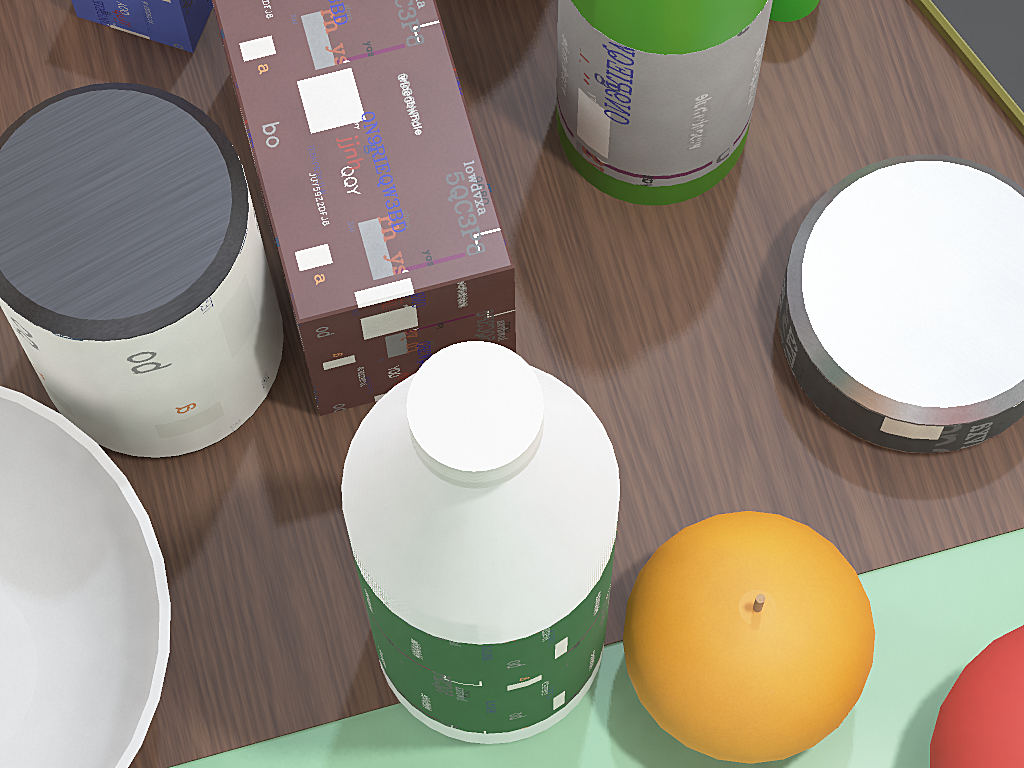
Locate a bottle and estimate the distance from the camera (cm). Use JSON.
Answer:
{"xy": [484, 542], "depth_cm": 60.0}

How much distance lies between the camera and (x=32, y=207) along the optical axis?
0.691m

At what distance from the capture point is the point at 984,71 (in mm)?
814

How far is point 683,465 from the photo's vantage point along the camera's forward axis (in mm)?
781

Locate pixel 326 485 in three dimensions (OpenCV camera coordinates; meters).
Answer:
(-0.055, 0.030, 0.780)

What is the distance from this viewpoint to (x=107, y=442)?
772 mm

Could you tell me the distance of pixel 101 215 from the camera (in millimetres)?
690

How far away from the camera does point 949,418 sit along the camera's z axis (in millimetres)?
751

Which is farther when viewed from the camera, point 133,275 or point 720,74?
point 720,74

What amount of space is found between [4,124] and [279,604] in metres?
0.179

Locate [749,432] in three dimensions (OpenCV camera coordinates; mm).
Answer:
(71, 14, 784)

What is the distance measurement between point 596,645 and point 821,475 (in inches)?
4.04

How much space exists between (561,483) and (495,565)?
24 mm

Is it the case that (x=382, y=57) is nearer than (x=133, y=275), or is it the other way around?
(x=133, y=275)

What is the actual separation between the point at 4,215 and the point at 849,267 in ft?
0.799

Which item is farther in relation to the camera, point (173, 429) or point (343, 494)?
point (173, 429)

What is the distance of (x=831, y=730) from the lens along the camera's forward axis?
0.721 metres

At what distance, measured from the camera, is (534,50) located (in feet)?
2.711
